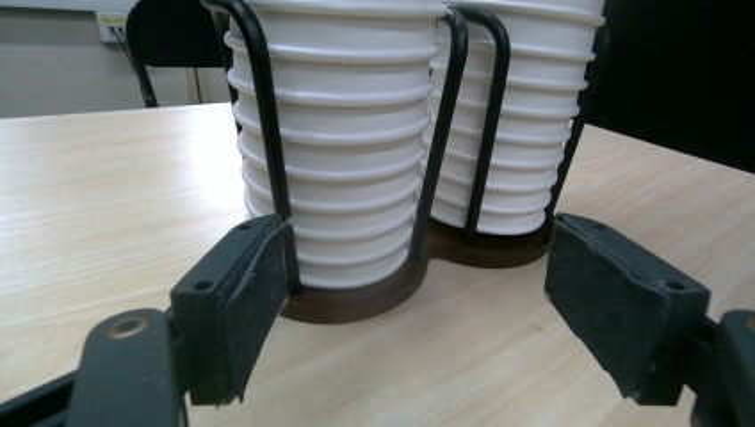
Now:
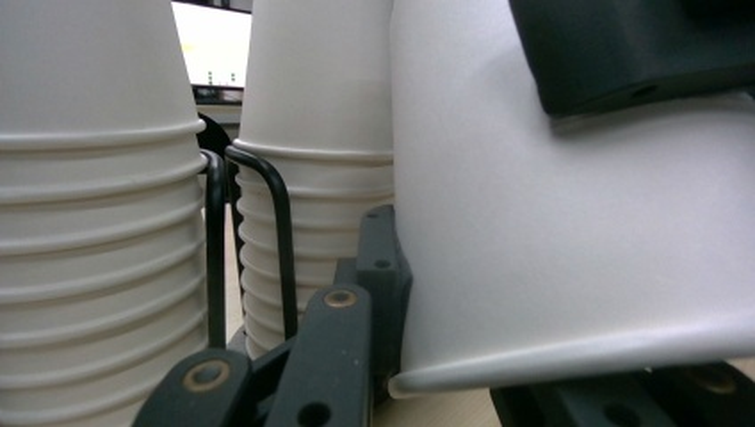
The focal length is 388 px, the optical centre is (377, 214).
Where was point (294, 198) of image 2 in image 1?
[511, 55]
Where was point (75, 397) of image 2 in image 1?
[349, 197]
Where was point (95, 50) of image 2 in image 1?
out of view
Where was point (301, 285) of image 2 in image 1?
[498, 142]
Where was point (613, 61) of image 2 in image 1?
out of view
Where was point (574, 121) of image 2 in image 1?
out of view
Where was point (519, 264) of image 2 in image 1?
out of view
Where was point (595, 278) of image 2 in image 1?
out of view
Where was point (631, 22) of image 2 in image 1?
out of view
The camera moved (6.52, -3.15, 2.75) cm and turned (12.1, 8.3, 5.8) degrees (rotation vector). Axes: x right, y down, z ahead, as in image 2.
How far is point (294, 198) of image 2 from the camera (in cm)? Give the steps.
In image 1: (511, 55)
Lens distortion: small
Corrected for the turn = (511, 55) rotated by (-12.1, -8.3, -5.8) degrees = (433, 139)
Shift in x = 433 - 294 = 139 px
Pixels from centre = 433 - 377 = 56 px
Depth = (focal length * move right - pixels from centre * move ahead) / shift = (388 * 6.52 - 56 * 2.75) / 139 = (2529.76 - 154) / 139 = 2375.76 / 139 = 17.1 cm
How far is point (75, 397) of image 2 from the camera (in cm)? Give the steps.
In image 1: (349, 197)
Lens distortion: small
Corrected for the turn = (349, 197) rotated by (-12.1, -8.3, -5.8) degrees = (293, 286)
Shift in x = 293 - 75 = 218 px
Pixels from centre = 293 - 377 = -84 px
Depth = (focal length * move right - pixels from centre * move ahead) / shift = (388 * 6.52 - (-84) * 2.75) / 218 = (2529.76 - (-231)) / 218 = 2760.76 / 218 = 12.7 cm
